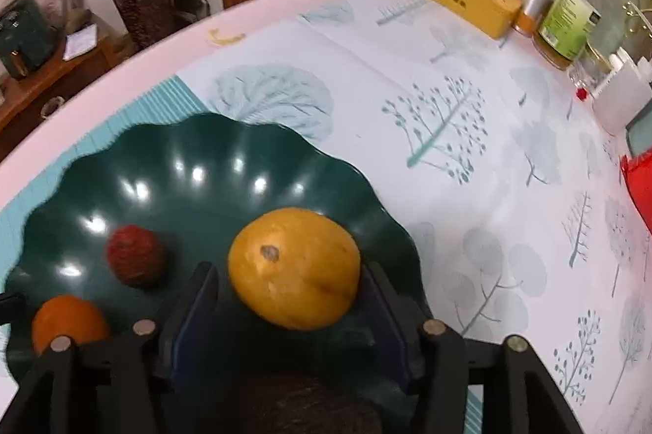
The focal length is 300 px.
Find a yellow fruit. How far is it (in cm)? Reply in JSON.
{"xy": [293, 268], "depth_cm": 10.1}
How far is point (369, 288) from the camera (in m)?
0.103
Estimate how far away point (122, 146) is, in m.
0.160
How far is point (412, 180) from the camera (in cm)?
18.2
